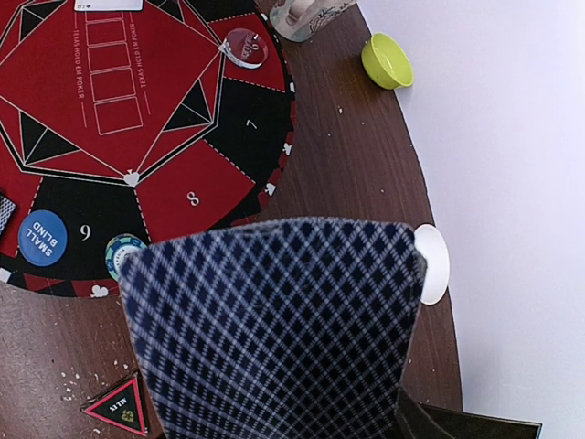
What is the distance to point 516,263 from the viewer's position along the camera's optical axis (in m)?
0.44

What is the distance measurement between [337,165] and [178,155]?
216 mm

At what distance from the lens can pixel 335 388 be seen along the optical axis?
6.2 centimetres

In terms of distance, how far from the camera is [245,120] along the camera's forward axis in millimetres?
345

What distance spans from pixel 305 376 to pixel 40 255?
261mm

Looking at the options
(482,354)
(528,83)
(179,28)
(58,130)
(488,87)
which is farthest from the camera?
(482,354)

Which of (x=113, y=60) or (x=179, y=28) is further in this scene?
(x=179, y=28)

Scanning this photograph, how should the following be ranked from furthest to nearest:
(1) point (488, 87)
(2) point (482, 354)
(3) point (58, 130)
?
(2) point (482, 354) > (1) point (488, 87) > (3) point (58, 130)

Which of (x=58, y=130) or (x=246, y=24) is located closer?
(x=58, y=130)

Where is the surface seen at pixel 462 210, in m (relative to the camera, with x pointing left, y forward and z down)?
(-0.297, 0.504, -0.012)

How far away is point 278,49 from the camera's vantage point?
39.4 cm

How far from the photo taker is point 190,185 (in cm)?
29.6

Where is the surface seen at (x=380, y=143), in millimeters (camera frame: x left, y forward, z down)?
(-138, 487, -122)

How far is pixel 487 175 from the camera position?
0.46 m

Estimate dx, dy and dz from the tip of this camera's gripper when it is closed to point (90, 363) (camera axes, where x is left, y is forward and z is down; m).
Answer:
(0.184, 0.120, 0.075)

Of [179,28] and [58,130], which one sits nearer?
[58,130]

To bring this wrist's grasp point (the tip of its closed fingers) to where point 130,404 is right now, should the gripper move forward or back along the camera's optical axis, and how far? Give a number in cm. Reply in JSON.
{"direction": "forward", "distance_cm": 12.3}

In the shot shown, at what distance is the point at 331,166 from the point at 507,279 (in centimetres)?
37.2

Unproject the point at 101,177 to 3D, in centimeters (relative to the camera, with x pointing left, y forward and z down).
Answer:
(17.9, 24.6, -3.6)

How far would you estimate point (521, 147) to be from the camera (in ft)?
1.32

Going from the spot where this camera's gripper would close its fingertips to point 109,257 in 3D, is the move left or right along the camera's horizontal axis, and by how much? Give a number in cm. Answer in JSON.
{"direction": "left", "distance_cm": 15.5}

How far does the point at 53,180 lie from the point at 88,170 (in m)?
0.04

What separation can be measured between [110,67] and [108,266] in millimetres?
206

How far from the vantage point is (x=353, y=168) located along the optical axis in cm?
43.7

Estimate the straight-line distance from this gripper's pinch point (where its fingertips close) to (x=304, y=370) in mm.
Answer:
38

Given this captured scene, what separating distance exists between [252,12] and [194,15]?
3.73 inches

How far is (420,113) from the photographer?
0.53 metres
